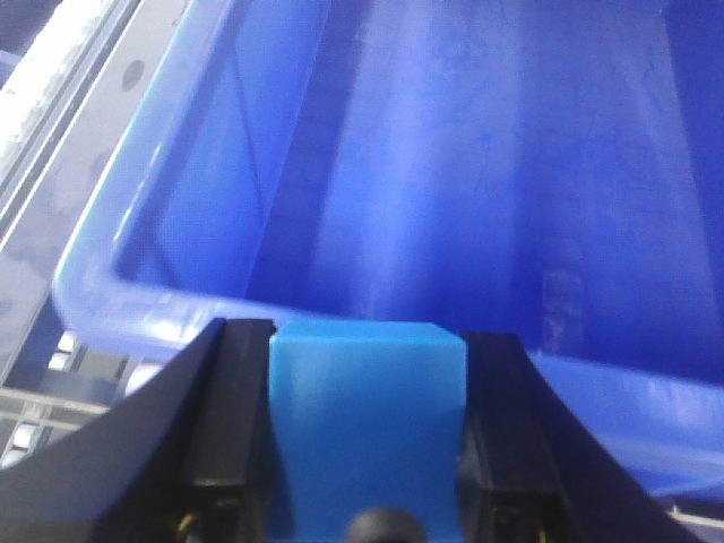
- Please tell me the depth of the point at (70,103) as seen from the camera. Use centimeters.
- 40.9 centimeters
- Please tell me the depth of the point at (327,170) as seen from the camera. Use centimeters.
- 40.5 centimeters
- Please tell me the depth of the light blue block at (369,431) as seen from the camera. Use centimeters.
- 9.3 centimeters
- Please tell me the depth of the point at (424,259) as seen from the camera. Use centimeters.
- 37.4 centimeters
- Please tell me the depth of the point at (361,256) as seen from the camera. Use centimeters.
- 37.0 centimeters
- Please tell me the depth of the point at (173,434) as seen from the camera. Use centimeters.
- 7.6 centimeters
